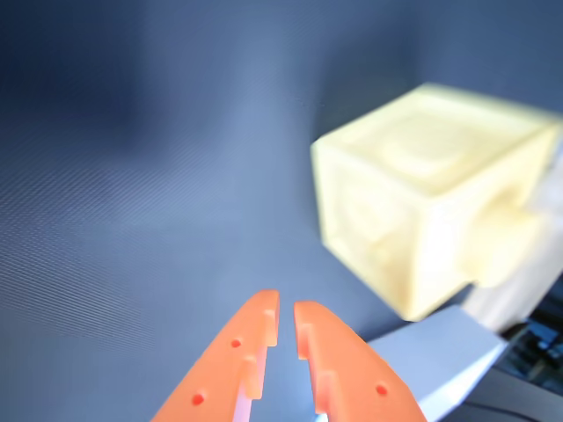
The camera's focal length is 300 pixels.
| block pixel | 431,197 |
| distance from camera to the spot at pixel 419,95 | 8 in. |
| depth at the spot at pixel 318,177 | 8 in. |
